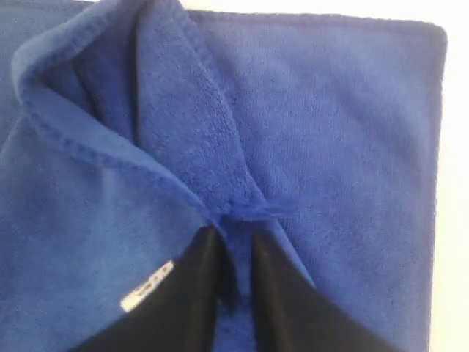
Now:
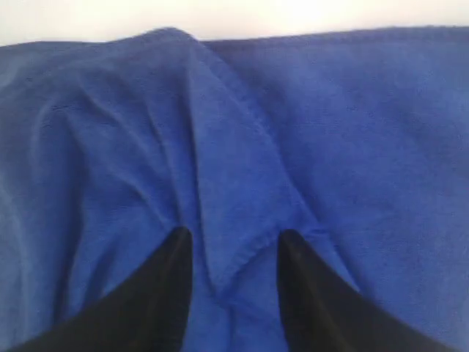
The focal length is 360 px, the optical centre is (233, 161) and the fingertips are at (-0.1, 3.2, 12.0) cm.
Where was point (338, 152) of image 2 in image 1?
[285, 129]
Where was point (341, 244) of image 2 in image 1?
[288, 221]
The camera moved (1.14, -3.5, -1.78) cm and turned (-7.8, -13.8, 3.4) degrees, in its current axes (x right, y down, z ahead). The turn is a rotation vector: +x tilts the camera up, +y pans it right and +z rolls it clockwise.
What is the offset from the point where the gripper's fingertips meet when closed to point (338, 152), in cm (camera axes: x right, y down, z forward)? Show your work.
In image 1: (285, 129)
Lens distortion: small
With the camera's turn undone = (285, 129) rotated by (7.8, 13.8, -3.4) degrees = (377, 68)
Parallax in y = 68 - 152 = -84 px
Pixels from centre = 68 - 161 = -93 px
Depth = (focal length * move down - pixels from centre * move ahead) / parallax = (360 * (-3.5) - (-93) * (-1.78)) / (-84) = (-1260 - 165.54) / (-84) = -1425.54 / (-84) = 17.0 cm
Right of the camera = (x - centre x) * depth / focal length = (338 - 233) * 17.0 / 360 = 5.0 cm
Down from the camera = (y - centre y) * depth / focal length = (152 - 161) * 17.0 / 360 = -0.4 cm
From the fingertips = (right, down, depth) - fingertips = (5.0, -0.4, 17.0) - (-0.1, 3.2, 12.0) = (5.1, -3.6, 5.0) cm
Would the fingertips close on that exact spot? no
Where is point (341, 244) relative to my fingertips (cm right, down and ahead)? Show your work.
In image 1: (288, 221)
Lens distortion: small
With the camera's turn undone = (288, 221) rotated by (7.8, 13.8, -3.4) degrees = (383, 167)
Parallax in y = 167 - 244 = -77 px
Pixels from centre = 167 - 161 = 6 px
Depth = (focal length * move down - pixels from centre * move ahead) / parallax = (360 * (-3.5) - 6 * (-1.78)) / (-77) = (-1260 - (-10.68)) / (-77) = -1249.32 / (-77) = 16.2 cm
Right of the camera = (x - centre x) * depth / focal length = (341 - 233) * 16.2 / 360 = 4.9 cm
Down from the camera = (y - centre y) * depth / focal length = (244 - 161) * 16.2 / 360 = 3.7 cm
From the fingertips = (right, down, depth) - fingertips = (4.9, 3.7, 16.2) - (-0.1, 3.2, 12.0) = (5.0, 0.5, 4.2) cm
Would the fingertips close on that exact spot? no
